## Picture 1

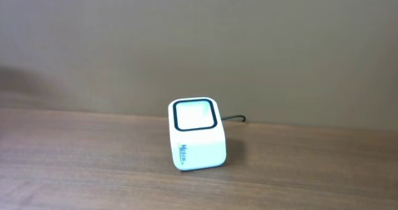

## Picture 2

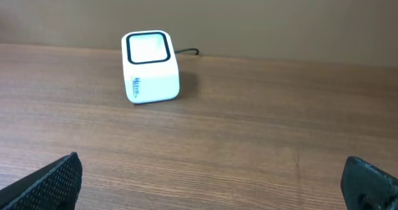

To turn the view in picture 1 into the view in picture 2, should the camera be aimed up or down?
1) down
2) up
1
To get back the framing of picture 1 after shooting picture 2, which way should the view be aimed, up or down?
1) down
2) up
2
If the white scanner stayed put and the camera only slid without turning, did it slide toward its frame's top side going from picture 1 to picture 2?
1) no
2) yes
1
